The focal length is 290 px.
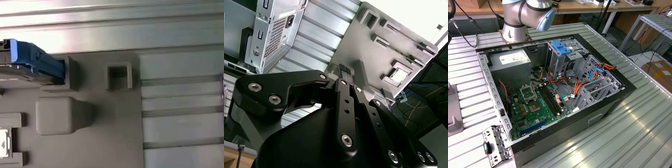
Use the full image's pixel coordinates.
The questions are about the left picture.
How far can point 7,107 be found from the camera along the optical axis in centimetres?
37.2

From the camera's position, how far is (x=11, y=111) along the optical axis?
371 millimetres

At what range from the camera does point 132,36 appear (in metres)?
0.373

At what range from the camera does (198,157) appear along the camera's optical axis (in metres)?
0.352

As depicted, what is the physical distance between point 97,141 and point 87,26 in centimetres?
14.6

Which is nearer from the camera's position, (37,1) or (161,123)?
(161,123)

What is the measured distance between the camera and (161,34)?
0.370 metres

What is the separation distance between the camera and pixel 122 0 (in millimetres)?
378

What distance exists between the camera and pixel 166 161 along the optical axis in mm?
356

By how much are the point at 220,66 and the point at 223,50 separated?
21 millimetres

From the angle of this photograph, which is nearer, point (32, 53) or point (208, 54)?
point (32, 53)

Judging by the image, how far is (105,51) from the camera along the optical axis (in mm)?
376

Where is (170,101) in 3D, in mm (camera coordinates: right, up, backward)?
(73, -22, -362)

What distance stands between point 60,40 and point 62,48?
1.1 cm

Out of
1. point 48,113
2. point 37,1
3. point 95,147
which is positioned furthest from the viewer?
point 37,1

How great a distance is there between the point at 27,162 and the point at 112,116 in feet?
0.391

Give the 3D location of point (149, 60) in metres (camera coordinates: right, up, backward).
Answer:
(0.048, 0.030, -0.369)
